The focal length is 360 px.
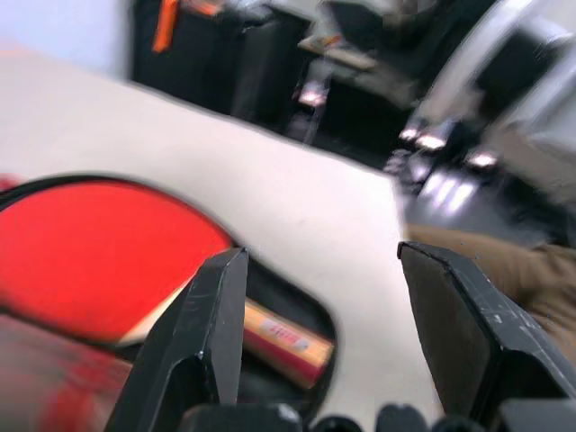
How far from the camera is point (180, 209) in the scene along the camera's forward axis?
28.7 centimetres

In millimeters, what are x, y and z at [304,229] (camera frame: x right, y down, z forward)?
(15, 12, 352)

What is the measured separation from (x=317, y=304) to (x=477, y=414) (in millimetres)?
198

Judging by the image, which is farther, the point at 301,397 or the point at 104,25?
the point at 104,25

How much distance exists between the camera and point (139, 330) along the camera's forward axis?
0.635 ft

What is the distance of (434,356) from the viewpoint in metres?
0.08

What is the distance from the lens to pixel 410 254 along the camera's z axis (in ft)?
0.33

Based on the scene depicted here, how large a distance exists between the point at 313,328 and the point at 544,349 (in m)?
0.19

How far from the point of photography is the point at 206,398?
6.4 cm

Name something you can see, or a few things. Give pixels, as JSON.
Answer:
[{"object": "paddle", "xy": [100, 247]}]

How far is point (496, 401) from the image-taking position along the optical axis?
0.07 m

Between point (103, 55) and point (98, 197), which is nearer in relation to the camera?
point (98, 197)

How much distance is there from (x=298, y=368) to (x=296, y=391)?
15mm

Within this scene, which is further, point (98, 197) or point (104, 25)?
point (104, 25)

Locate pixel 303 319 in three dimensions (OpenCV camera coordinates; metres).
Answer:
(0.010, 0.071, 0.247)

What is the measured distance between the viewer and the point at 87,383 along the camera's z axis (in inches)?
6.33

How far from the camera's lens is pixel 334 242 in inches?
13.74

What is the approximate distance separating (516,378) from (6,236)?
0.856 feet
